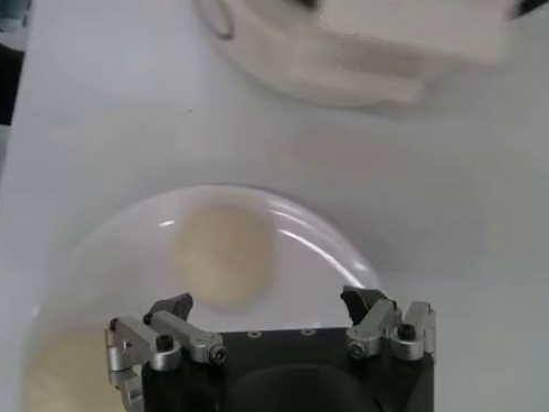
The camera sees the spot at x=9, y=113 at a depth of 786 millimetres.
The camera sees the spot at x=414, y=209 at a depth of 348 millimetres.
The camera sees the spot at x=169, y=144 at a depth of 328 millimetres.
